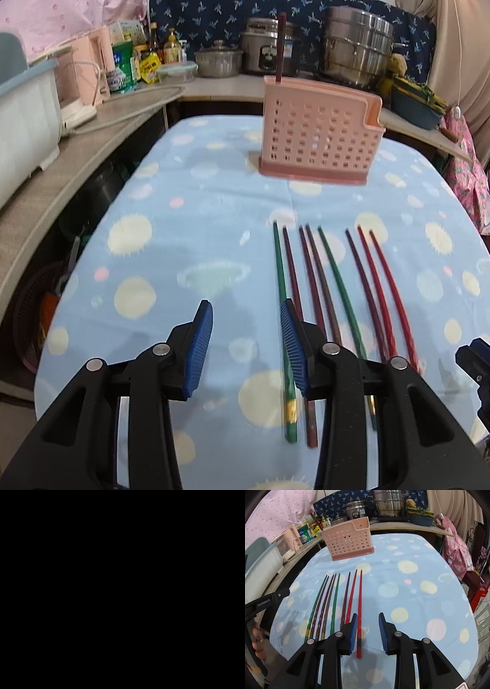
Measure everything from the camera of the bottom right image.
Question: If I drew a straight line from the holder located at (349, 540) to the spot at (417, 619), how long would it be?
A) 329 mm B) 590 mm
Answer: A

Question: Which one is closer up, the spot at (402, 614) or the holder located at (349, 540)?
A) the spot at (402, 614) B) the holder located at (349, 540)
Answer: A

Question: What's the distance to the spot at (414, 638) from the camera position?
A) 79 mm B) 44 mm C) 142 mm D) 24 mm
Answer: C

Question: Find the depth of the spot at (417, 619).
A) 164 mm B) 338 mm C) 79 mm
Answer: A

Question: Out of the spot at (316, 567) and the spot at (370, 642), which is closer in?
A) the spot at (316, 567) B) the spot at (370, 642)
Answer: B

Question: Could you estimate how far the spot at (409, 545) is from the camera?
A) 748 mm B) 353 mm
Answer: B

